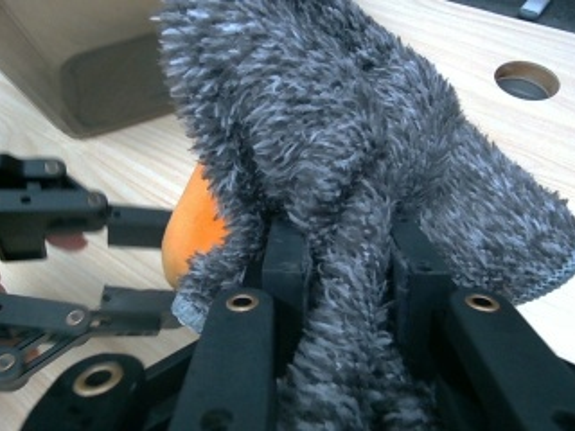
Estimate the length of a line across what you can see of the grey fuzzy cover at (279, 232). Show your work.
True size ~ 9.1 cm
Endpoints: (185, 324), (441, 77)
Size in the image = sqrt((441 - 185)**2 + (324 - 77)**2) = 356 px
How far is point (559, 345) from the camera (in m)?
0.203
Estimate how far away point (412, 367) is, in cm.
7.9
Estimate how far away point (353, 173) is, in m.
0.087
